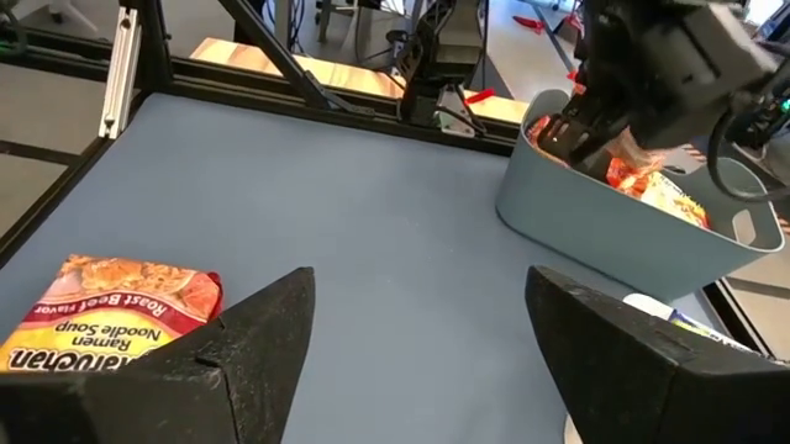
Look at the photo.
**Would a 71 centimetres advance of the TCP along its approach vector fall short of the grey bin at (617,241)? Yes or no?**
no

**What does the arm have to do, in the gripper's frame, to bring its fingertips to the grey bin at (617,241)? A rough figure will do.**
The gripper should go 23 centimetres right, 11 centimetres down and 29 centimetres forward.

